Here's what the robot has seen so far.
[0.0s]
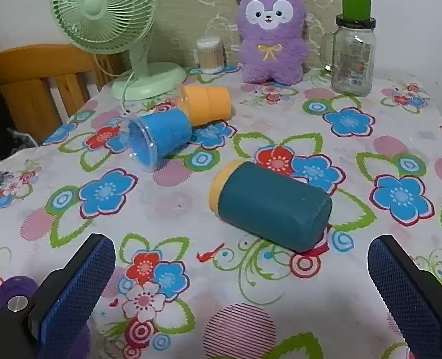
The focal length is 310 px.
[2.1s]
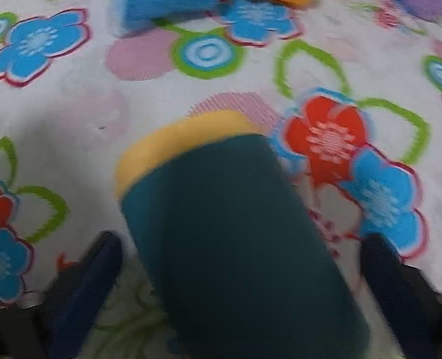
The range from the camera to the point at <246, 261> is 9 centimeters.
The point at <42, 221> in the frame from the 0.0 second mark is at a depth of 36 centimeters.
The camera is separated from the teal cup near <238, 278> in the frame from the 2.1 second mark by 9 centimeters.
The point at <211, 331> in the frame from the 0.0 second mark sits 24 centimeters from the camera.
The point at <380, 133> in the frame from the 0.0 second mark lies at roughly 42 centimeters from the camera.
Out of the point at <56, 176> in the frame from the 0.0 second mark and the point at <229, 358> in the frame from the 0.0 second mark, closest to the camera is the point at <229, 358> in the frame from the 0.0 second mark.
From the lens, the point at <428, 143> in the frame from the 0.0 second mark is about 38 centimeters away.
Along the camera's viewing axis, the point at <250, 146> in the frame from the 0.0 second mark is 43 centimeters out.
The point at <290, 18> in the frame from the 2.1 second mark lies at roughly 23 centimeters from the camera.
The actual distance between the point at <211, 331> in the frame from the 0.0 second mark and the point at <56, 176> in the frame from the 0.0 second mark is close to 34 centimeters.
